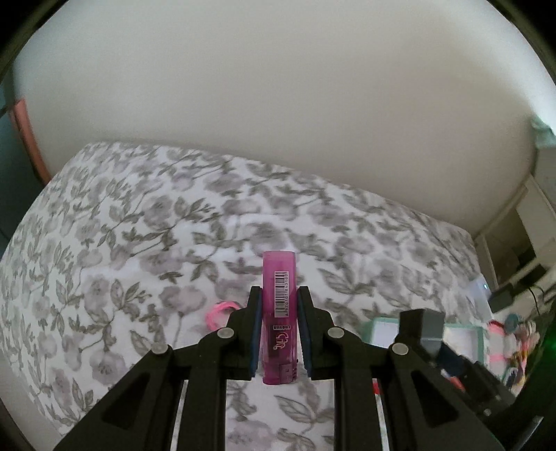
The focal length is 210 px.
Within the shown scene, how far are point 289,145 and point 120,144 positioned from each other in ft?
1.634

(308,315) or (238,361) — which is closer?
(238,361)

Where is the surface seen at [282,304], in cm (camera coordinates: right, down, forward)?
(0.3, 3.6, 11.3)

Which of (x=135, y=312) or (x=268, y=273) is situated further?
(x=135, y=312)

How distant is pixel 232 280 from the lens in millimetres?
295

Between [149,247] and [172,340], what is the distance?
155mm

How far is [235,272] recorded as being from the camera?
0.994ft

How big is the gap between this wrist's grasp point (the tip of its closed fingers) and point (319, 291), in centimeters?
18.7

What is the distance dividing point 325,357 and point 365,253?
306 millimetres

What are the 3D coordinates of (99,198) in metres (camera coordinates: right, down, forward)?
(-0.394, -0.089, 0.346)

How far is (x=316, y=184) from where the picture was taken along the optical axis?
1.414 ft

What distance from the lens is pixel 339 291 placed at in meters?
0.304

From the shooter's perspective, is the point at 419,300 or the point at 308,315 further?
the point at 419,300

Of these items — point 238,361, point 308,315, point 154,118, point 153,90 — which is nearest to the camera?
point 238,361

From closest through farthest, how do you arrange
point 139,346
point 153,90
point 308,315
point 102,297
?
point 308,315, point 139,346, point 102,297, point 153,90

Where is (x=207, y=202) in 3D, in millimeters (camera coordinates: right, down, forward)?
(-126, -66, 371)

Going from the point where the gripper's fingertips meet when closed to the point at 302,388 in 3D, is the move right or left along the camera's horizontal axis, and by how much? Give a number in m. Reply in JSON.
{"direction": "right", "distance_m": 0.032}

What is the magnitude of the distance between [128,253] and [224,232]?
6.73 inches

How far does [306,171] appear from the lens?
0.477 meters

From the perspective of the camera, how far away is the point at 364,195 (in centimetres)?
43.3

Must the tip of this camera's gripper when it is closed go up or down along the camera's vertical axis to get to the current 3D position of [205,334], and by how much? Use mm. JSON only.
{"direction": "down", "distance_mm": 90}

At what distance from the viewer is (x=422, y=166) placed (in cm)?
39.4

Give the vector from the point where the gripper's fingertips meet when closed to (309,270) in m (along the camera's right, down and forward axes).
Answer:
(0.049, 0.014, 0.188)

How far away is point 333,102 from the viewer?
0.350 m

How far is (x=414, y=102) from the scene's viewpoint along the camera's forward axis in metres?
0.298

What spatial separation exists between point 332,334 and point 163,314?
0.258 metres

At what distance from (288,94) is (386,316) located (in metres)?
0.441
